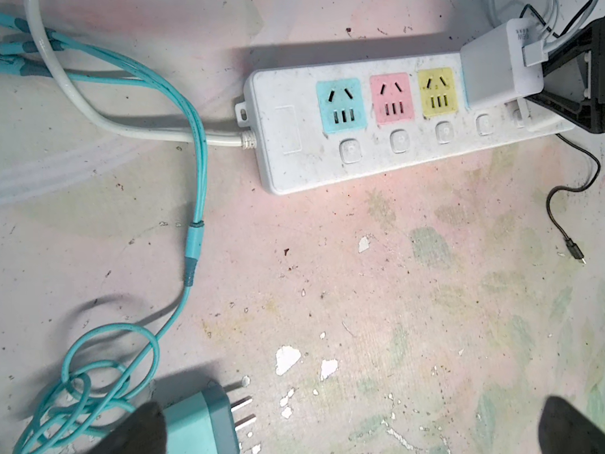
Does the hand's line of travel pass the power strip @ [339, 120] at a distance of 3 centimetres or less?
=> yes
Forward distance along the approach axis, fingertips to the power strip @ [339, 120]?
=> approx. 19.2 centimetres
